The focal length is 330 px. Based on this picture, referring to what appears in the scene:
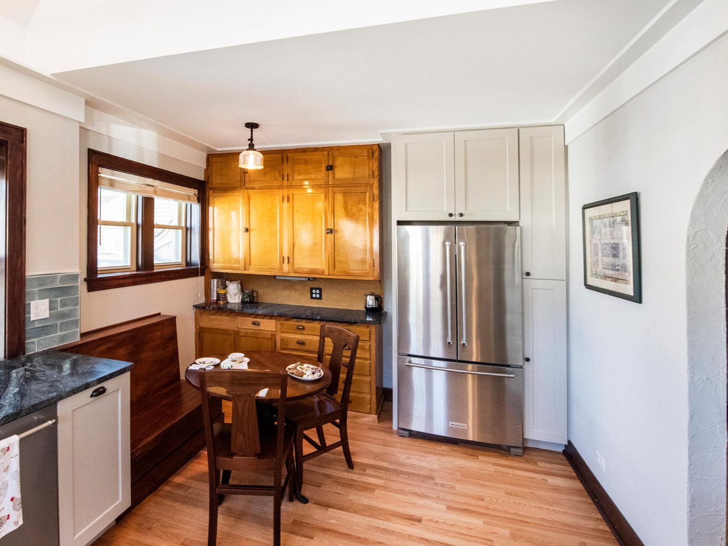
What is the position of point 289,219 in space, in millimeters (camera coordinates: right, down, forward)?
(-773, -547, 3329)

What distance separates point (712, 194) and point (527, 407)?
191 cm

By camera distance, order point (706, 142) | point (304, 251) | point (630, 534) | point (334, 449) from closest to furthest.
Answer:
point (706, 142), point (630, 534), point (334, 449), point (304, 251)

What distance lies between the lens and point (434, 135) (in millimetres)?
2778

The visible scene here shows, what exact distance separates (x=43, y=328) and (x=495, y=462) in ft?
10.7

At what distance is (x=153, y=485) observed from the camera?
2069 millimetres

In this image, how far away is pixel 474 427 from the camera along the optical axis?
266cm

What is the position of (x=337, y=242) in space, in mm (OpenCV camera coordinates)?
(-267, -303, 3218)

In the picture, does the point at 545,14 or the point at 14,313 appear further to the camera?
the point at 14,313

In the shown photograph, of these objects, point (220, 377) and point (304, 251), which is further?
point (304, 251)

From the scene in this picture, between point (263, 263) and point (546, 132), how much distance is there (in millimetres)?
2832

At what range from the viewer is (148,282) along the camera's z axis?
2.93 metres

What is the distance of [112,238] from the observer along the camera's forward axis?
2713mm

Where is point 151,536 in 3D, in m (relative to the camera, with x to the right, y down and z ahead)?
(-1.17, 1.45, 1.76)

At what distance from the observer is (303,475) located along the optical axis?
229 cm

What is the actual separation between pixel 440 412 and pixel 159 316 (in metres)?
2.71

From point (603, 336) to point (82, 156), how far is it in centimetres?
384

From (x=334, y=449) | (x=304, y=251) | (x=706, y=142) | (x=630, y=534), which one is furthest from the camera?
(x=304, y=251)

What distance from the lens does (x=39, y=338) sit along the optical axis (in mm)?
1968

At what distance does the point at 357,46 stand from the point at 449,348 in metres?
2.17

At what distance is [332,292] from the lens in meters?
3.62

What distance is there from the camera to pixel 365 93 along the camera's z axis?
215cm

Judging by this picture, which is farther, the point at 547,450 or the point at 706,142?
the point at 547,450
